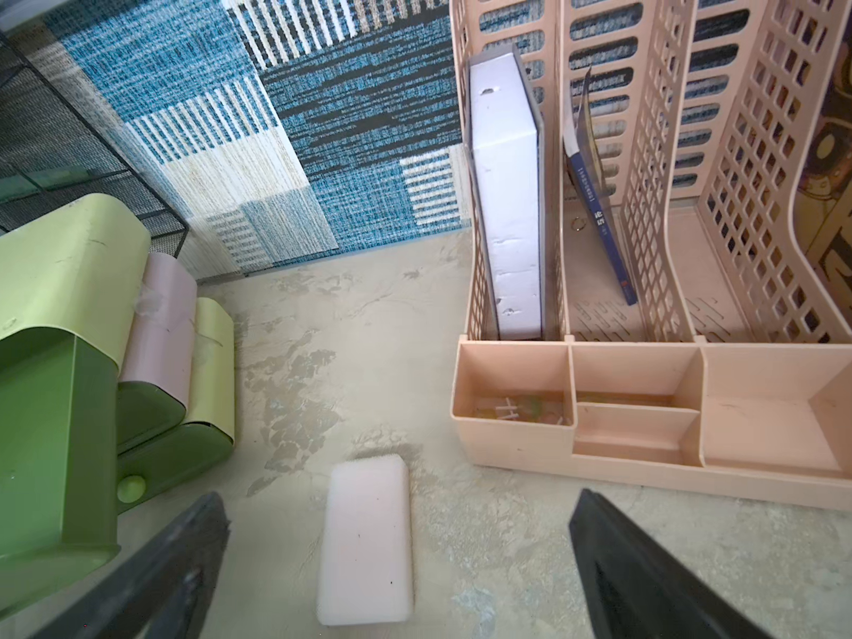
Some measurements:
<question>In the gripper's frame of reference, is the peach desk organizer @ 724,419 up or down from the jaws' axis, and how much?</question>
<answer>Go 9.5 cm down.</answer>
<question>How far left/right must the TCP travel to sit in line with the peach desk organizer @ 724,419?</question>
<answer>Close to 23.9 cm right.</answer>
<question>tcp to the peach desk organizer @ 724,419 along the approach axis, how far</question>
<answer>About 14.6 cm, forward only.</answer>
